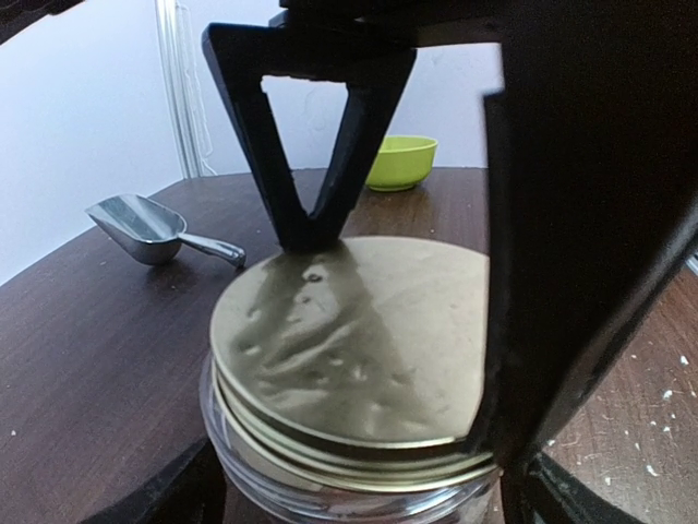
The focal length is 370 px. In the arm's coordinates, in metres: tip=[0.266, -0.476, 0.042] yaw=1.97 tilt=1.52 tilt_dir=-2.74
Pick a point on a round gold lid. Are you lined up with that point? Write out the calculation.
Round gold lid: pixel (350, 344)
Spot straight below the gripper: (362, 464)
Error right in the image ≈ 0.001 m
Error up in the image ≈ -0.002 m
Image right, in the arm's axes = (cos(yaw), sin(yaw)) = (cos(1.97), sin(1.97)) = (-0.389, 0.921)
Image up, in the arm's axes = (-sin(yaw), cos(yaw)) = (-0.921, -0.389)
Move = error right · image right + error up · image up = 0.001 · (-0.389, 0.921) + (-0.002) · (-0.921, -0.389) = (0.001, 0.002) m
Target = tip + move = (0.266, -0.476) + (0.001, 0.002) = (0.267, -0.474) m
Length of the move = √(0.001² + 0.002²) = 0.002 m
Lined up (within 0.02 m)? 0.002 < 0.02, so yes
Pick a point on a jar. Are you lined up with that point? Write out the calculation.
Jar: pixel (340, 403)
Spot straight below the gripper: (362, 464)
Error right in the image ≈ 0.001 m
Error up in the image ≈ -0.017 m, after correcting for the viewing angle (in raw pixels, the point is above the landing spot)
Image right, in the arm's axes = (cos(yaw), sin(yaw)) = (cos(1.97), sin(1.97)) = (-0.389, 0.921)
Image up, in the arm's axes = (-sin(yaw), cos(yaw)) = (-0.921, -0.389)
Move = error right · image right + error up · image up = 0.001 · (-0.389, 0.921) + (-0.017) · (-0.921, -0.389) = (0.015, 0.008) m
Target = tip + move = (0.266, -0.476) + (0.015, 0.008) = (0.281, -0.468) m
Length of the move = √(0.015² + 0.008²) = 0.017 m
Lined up (within 0.02 m)? 0.017 < 0.02, so yes
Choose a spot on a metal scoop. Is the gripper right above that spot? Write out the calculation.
Metal scoop: pixel (148, 229)
Spot straight below the gripper: (362, 464)
Error right in the image ≈ -0.197 m
Error up in the image ≈ 0.224 m
Image right, in the arm's axes = (cos(yaw), sin(yaw)) = (cos(1.97), sin(1.97)) = (-0.389, 0.921)
Image up, in the arm's axes = (-sin(yaw), cos(yaw)) = (-0.921, -0.389)
Move = error right · image right + error up · image up = -0.197 · (-0.389, 0.921) + 0.224 · (-0.921, -0.389) = (-0.130, -0.269) m
Target = tip + move = (0.266, -0.476) + (-0.130, -0.269) = (0.136, -0.745) m
Length of the move = √((-0.130)² + (-0.269)²) = 0.299 m
Lined up (within 0.02 m)? 0.299 ≥ 0.02, so no
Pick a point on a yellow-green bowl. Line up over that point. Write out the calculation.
Yellow-green bowl: pixel (404, 163)
Spot straight below the gripper: (362, 464)
Error right in the image ≈ 0.046 m
Error up in the image ≈ 0.329 m
Image right, in the arm's axes = (cos(yaw), sin(yaw)) = (cos(1.97), sin(1.97)) = (-0.389, 0.921)
Image up, in the arm's axes = (-sin(yaw), cos(yaw)) = (-0.921, -0.389)
Move = error right · image right + error up · image up = 0.046 · (-0.389, 0.921) + 0.329 · (-0.921, -0.389) = (-0.321, -0.086) m
Target = tip + move = (0.266, -0.476) + (-0.321, -0.086) = (-0.055, -0.562) m
Length of the move = √((-0.321)² + (-0.086)²) = 0.332 m
Already lined up (within 0.02 m)? 0.332 ≥ 0.02, so no
